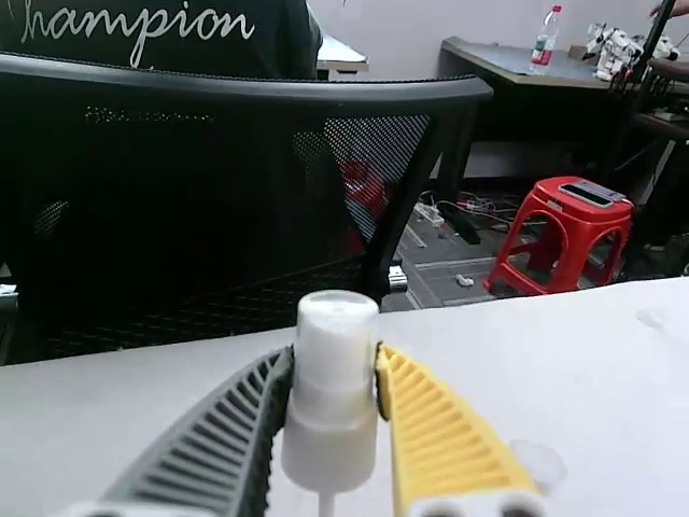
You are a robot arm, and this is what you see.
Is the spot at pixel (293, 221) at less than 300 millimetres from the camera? Nope.
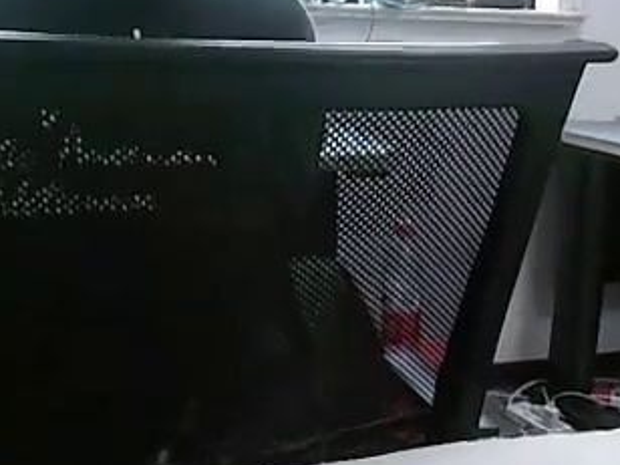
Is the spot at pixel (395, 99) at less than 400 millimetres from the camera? Nope.
